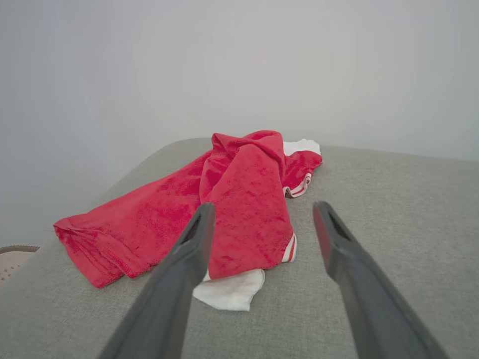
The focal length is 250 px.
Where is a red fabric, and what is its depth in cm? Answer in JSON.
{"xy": [119, 238], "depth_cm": 24.2}
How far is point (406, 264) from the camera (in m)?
0.228
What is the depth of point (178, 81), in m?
0.598
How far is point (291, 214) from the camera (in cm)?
28.8
